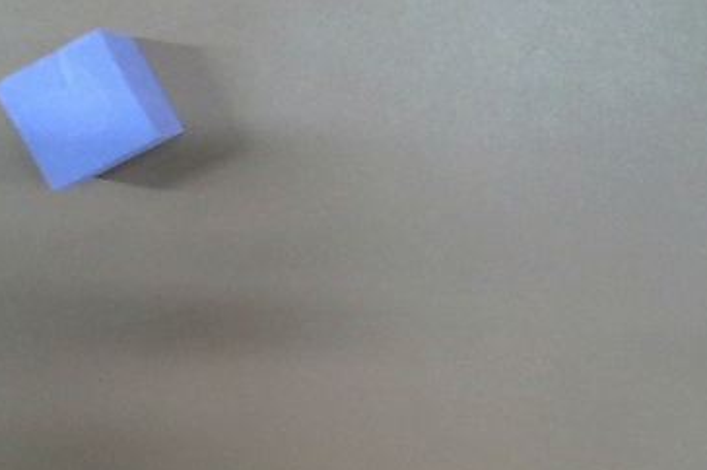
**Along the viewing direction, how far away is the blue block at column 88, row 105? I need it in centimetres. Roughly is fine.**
37

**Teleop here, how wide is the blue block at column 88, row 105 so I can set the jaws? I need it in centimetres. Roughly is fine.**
7

